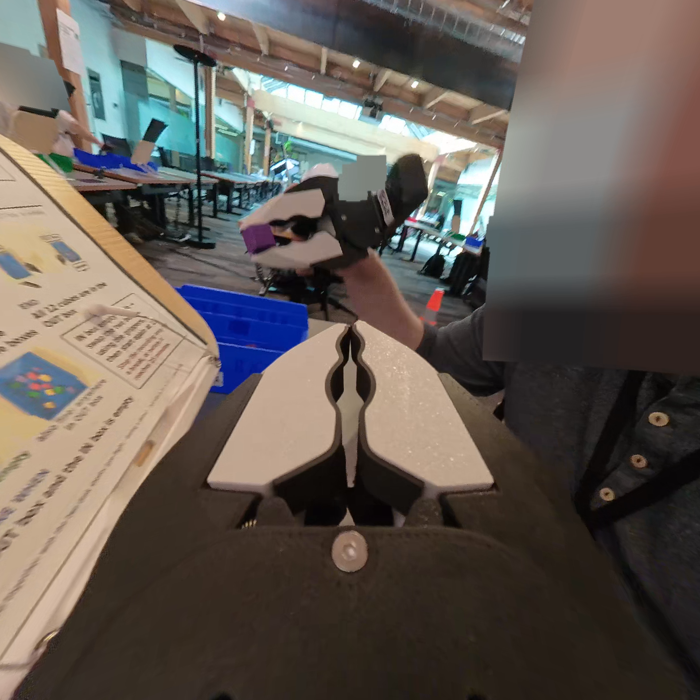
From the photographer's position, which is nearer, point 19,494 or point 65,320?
point 19,494

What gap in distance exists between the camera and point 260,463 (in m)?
0.067

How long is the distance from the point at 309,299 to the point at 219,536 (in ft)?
8.822

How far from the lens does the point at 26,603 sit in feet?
0.364

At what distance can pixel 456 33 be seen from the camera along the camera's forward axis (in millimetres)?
2910

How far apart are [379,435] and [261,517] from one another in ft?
0.104

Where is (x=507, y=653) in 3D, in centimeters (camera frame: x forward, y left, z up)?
(3.9, -2.1, -4.0)

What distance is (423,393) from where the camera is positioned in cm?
8.7

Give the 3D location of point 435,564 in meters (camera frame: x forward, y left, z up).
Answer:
(0.047, -0.014, -0.035)

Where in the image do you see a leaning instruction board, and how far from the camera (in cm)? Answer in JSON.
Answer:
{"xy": [86, 341], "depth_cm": 18.9}

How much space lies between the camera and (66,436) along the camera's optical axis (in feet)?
0.496

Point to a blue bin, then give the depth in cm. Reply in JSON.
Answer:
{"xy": [243, 333], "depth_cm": 63.6}

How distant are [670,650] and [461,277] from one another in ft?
15.276

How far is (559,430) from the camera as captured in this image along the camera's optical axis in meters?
0.331

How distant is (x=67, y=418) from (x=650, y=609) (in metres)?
0.453

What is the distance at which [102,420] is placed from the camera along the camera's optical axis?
0.560ft

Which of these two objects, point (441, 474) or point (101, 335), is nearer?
point (441, 474)

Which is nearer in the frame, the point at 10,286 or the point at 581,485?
the point at 10,286

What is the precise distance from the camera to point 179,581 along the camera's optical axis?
0.045 metres
